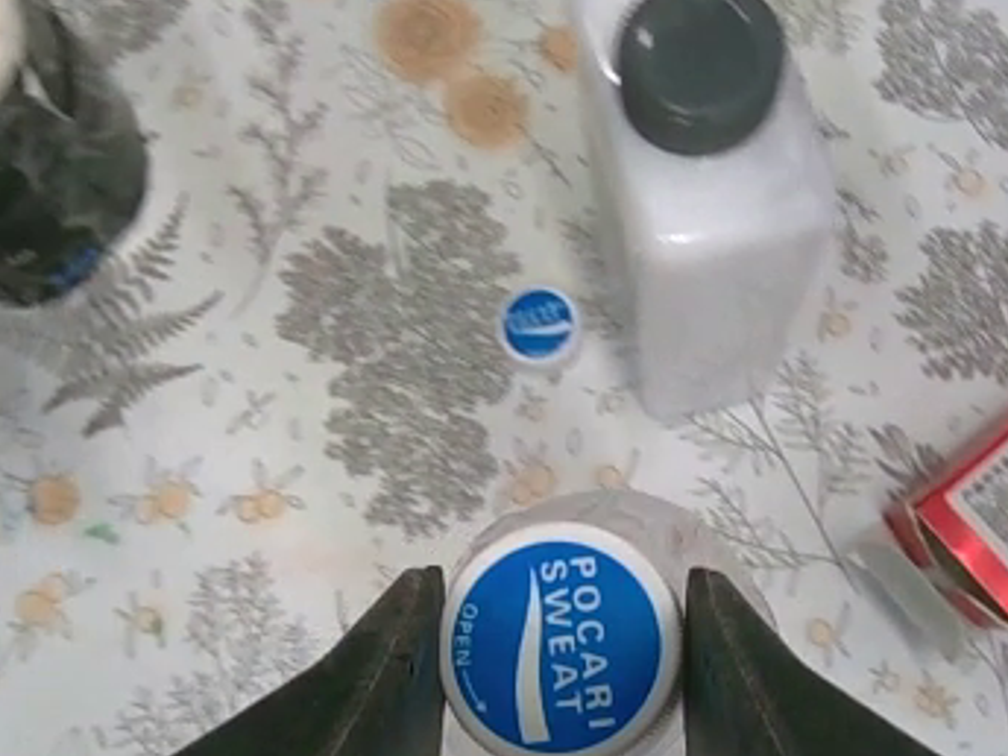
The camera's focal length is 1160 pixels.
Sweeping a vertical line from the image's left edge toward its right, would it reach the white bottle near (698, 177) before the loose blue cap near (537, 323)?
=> no
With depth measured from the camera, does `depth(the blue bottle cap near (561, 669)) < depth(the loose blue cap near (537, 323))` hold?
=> yes
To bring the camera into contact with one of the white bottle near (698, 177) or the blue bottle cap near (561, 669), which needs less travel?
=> the blue bottle cap
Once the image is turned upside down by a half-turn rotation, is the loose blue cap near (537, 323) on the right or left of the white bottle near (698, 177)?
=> right
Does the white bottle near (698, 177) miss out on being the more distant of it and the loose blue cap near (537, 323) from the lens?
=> yes
